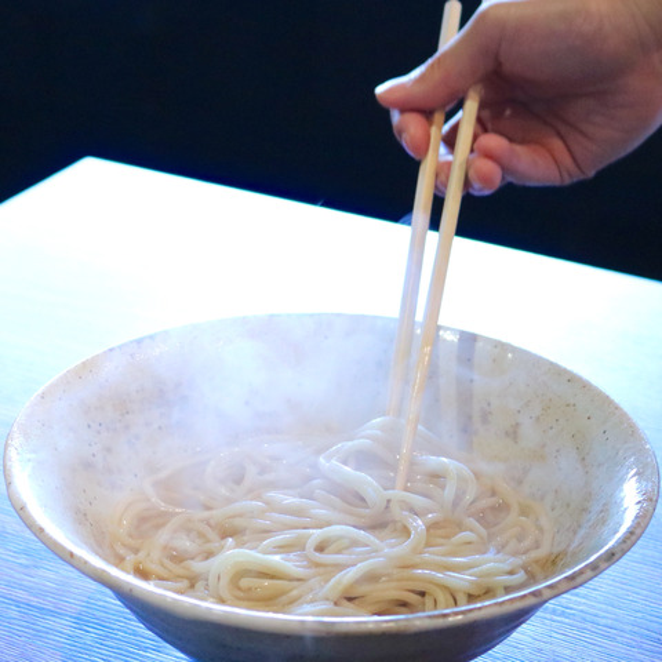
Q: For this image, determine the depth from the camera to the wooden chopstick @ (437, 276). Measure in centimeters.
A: 49.6 centimeters
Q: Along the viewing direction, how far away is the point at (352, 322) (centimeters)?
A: 51.4 centimeters
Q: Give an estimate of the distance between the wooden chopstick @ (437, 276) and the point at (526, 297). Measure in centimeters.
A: 21.7 centimeters
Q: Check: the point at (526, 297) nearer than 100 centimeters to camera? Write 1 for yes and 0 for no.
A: 1
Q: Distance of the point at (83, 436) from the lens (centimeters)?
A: 45.3 centimeters
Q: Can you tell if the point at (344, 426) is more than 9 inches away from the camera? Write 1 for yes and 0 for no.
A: 1
